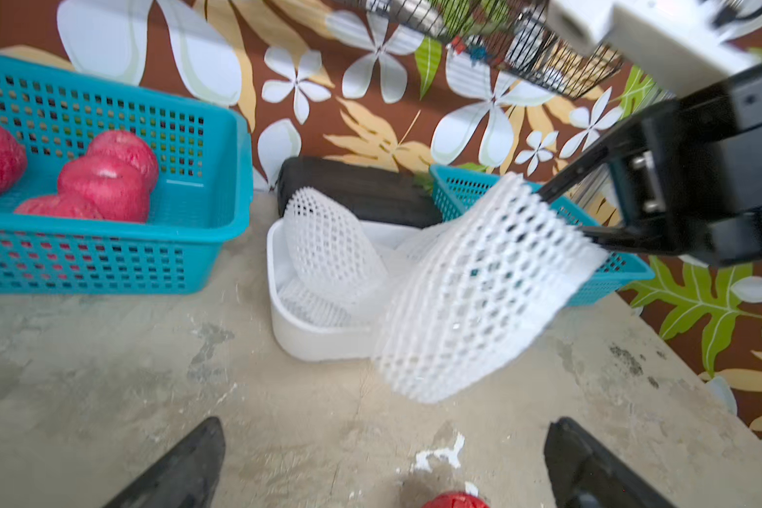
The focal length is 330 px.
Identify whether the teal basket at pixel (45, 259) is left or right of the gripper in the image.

Pretty sure it's left.

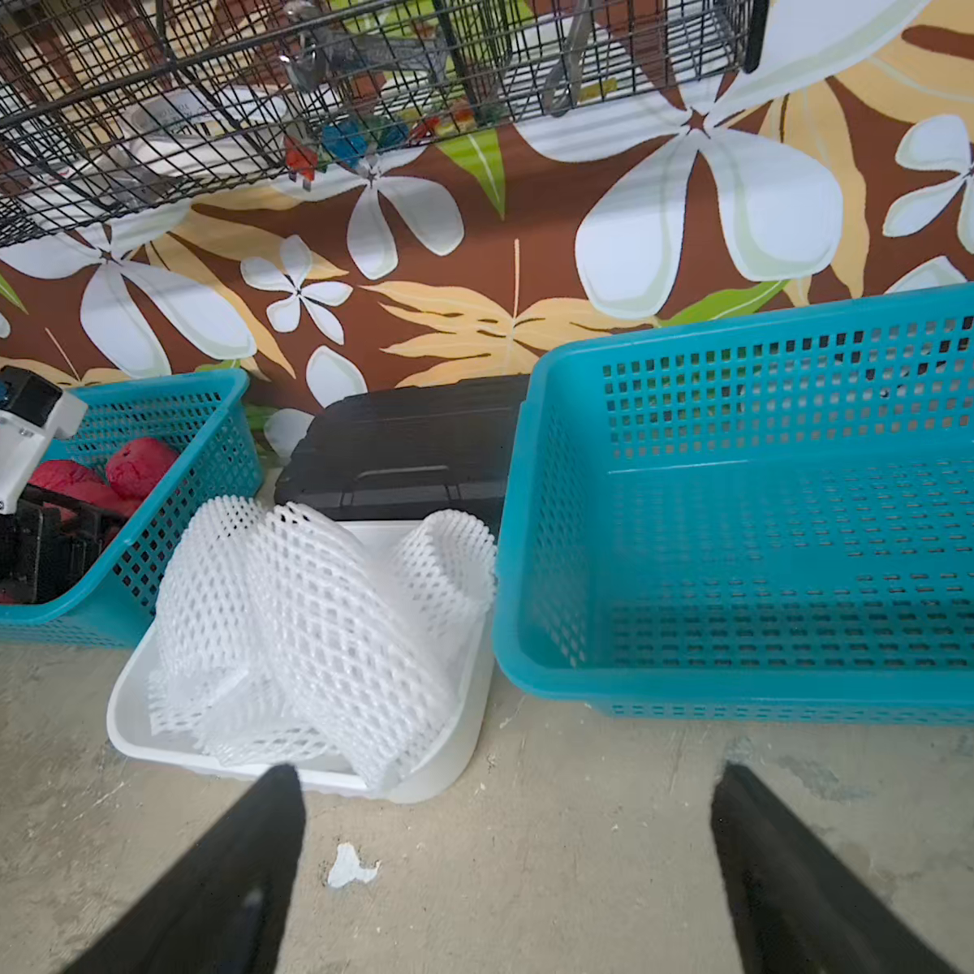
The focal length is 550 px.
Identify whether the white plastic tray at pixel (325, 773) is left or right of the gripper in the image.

Pretty sure it's left.

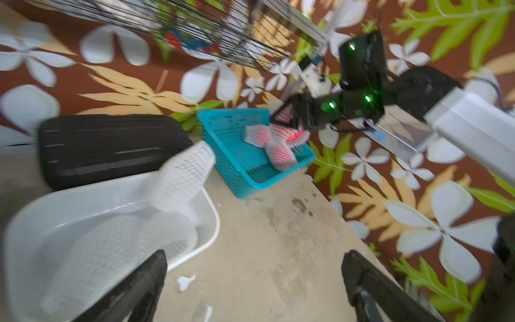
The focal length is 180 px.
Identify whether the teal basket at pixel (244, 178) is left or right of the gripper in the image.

Pretty sure it's left.

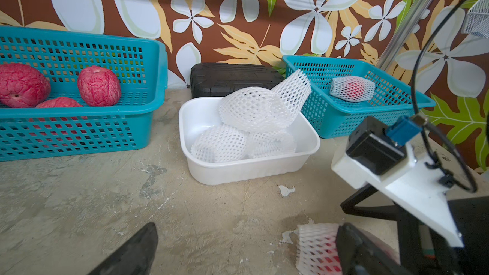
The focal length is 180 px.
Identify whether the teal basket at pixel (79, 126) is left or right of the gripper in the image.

Pretty sure it's left.

